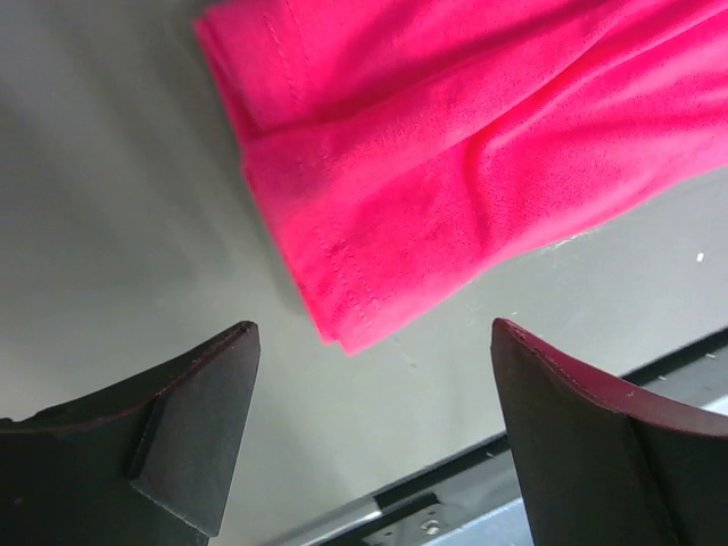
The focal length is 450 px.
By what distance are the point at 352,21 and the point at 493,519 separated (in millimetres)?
491

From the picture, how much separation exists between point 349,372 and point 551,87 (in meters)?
0.158

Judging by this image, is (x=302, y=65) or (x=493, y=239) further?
(x=493, y=239)

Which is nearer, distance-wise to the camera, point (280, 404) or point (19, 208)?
point (19, 208)

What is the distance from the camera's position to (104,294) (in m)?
0.154

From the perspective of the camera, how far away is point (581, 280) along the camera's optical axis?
253 mm

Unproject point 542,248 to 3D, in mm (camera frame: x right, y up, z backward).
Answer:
(87, 13, -223)

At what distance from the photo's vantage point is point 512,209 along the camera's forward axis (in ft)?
0.544

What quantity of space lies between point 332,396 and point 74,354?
12.3 centimetres

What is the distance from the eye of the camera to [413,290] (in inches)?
6.67

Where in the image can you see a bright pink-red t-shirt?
(455, 149)

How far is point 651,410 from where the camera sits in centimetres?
7.4

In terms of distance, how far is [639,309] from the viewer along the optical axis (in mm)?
303

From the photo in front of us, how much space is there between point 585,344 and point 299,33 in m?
0.278

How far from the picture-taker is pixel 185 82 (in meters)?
0.122

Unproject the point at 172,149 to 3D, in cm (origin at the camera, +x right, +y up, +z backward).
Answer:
(-5.9, 3.7, -13.2)

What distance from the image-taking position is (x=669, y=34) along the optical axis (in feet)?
0.479

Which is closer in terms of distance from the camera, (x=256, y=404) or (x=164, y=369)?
(x=164, y=369)
